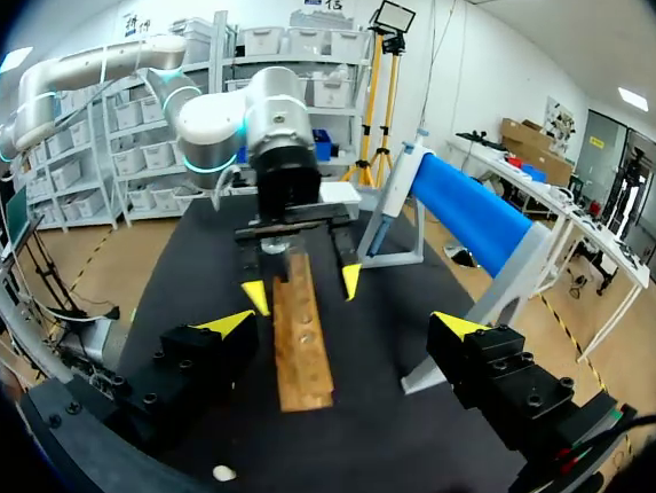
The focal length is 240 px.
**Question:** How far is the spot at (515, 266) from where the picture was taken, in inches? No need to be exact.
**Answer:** 7in

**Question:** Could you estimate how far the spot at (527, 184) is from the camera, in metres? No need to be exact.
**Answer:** 1.29m

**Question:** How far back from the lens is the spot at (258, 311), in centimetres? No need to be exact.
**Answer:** 41cm

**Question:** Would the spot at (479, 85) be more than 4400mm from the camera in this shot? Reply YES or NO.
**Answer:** NO

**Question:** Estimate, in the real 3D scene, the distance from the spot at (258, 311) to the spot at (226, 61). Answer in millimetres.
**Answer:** 1788mm

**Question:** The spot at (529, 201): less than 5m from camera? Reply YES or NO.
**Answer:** YES

